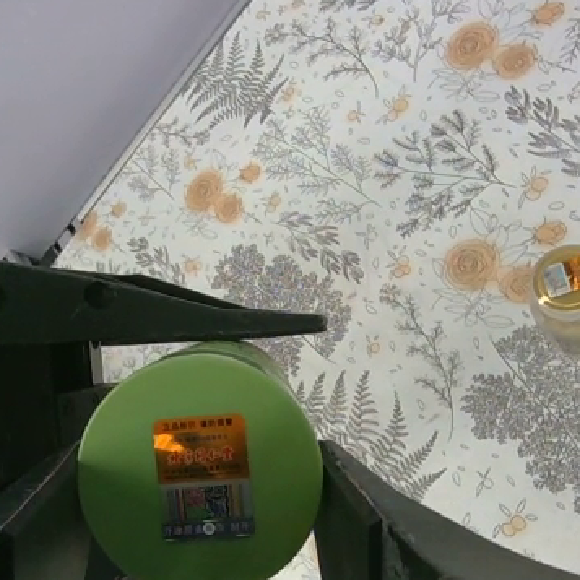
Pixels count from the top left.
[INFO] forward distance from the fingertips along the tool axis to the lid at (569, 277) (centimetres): 18
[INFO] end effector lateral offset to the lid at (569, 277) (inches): right by 8
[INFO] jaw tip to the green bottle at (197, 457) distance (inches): 1
